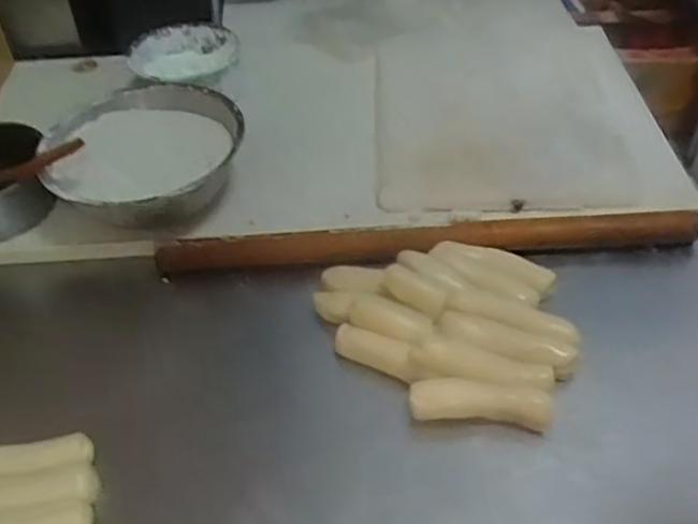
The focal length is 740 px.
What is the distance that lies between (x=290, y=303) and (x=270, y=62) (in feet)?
1.320

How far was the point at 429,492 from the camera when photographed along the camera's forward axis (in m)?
0.562

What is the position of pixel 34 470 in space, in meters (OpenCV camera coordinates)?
(-0.236, 0.157, 0.555)

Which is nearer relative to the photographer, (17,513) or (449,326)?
(17,513)

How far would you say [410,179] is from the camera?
759 millimetres

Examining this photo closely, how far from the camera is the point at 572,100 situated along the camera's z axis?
0.924 meters

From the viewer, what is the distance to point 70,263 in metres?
0.749

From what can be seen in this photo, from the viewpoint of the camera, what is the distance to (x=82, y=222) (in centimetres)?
74.0

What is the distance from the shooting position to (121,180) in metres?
0.740

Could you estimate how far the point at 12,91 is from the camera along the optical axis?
0.961m

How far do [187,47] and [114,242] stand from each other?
0.341m

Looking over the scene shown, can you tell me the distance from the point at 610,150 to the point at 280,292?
387 mm

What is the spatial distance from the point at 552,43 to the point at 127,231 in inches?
24.89

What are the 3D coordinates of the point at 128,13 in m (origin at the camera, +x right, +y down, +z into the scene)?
(-0.305, -0.343, 1.022)

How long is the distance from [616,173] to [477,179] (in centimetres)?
14.9

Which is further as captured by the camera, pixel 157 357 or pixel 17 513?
pixel 157 357

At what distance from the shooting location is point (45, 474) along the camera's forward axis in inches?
21.73

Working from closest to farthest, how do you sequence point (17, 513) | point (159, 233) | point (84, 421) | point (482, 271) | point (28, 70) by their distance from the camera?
point (17, 513), point (84, 421), point (482, 271), point (159, 233), point (28, 70)

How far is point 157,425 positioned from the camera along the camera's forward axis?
0.599m

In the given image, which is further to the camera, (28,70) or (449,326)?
(28,70)

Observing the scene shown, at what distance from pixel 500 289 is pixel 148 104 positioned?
1.424ft

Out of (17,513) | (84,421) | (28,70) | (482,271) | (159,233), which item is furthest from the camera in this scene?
(28,70)

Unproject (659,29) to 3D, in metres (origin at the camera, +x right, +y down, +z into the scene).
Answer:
(0.915, -0.684, 2.178)
